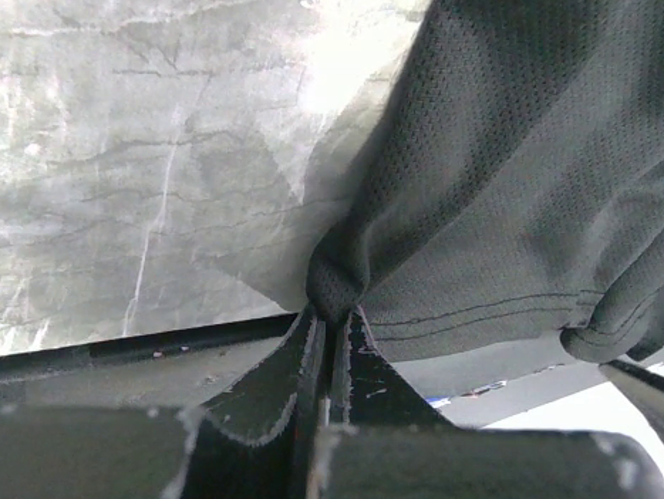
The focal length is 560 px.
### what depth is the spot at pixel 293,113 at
I'd estimate 9.8 centimetres.

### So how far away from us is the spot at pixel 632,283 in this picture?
Close to 20.5 centimetres.

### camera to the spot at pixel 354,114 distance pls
It's 10.4 centimetres away.

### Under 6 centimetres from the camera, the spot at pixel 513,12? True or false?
false

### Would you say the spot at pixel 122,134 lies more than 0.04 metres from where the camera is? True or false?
true

